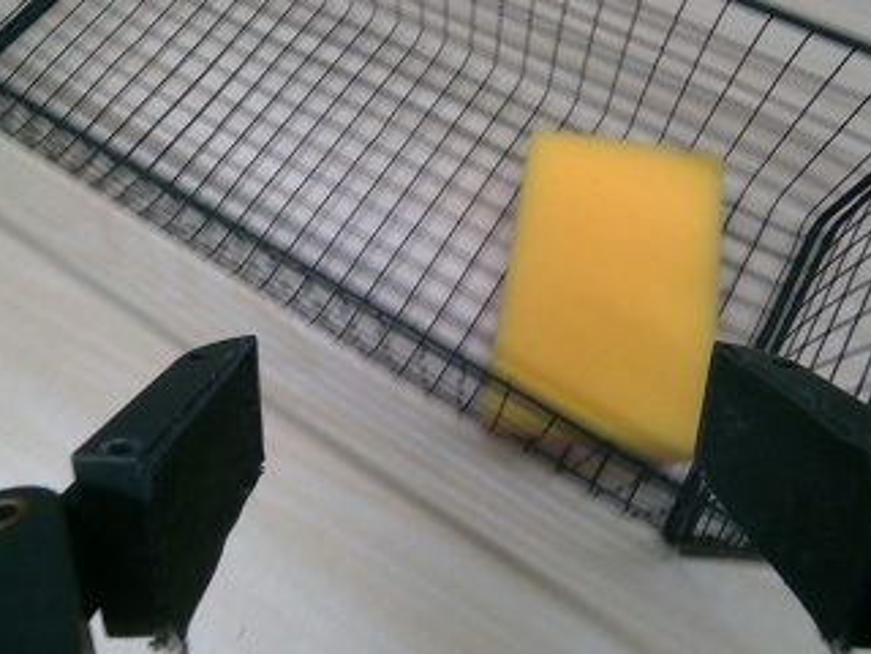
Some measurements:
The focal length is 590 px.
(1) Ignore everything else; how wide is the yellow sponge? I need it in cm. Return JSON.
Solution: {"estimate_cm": 6.8}
